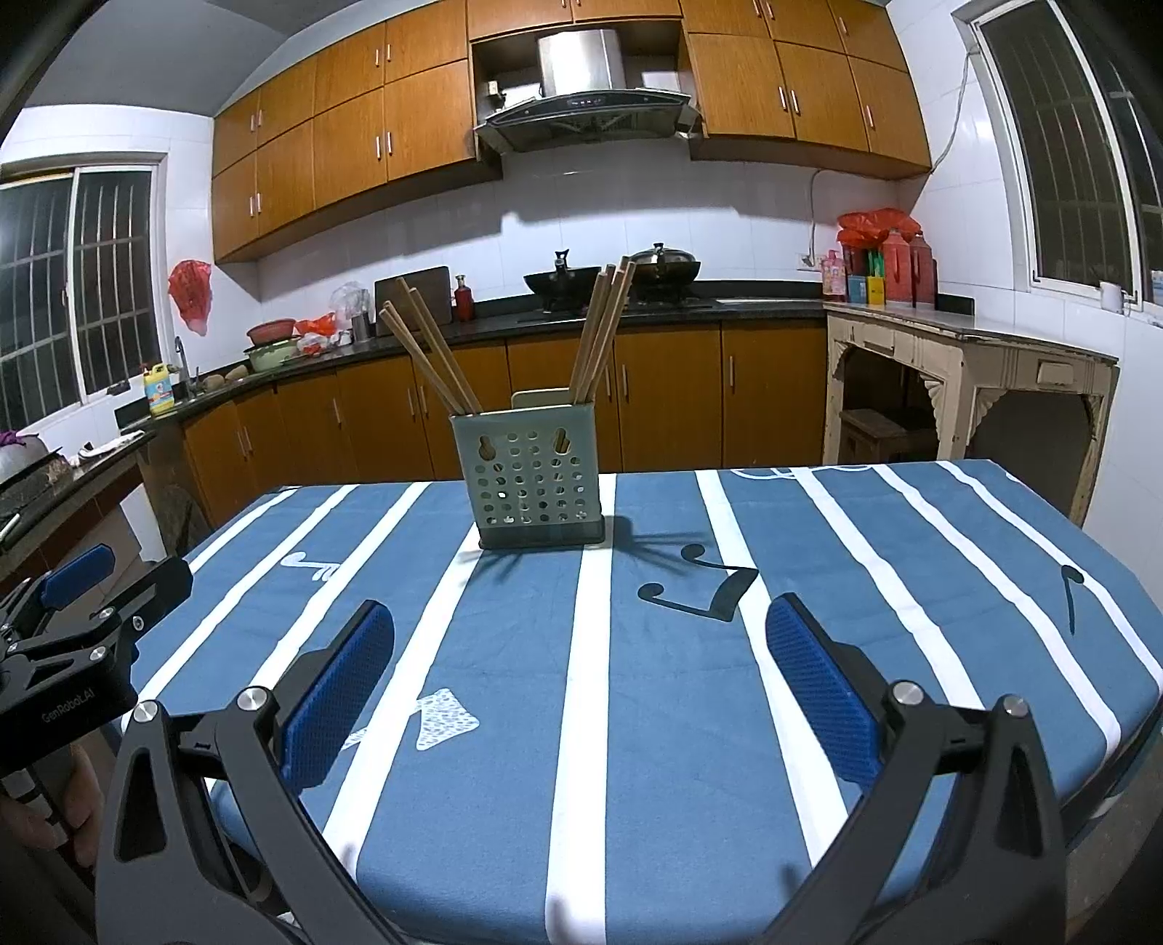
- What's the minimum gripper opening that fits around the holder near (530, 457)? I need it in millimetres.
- 127mm
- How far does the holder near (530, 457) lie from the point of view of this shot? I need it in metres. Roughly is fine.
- 0.41m
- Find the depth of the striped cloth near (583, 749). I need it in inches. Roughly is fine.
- 9in
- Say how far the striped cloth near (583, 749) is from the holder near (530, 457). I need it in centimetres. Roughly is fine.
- 26cm
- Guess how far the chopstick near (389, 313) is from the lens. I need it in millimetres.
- 323mm
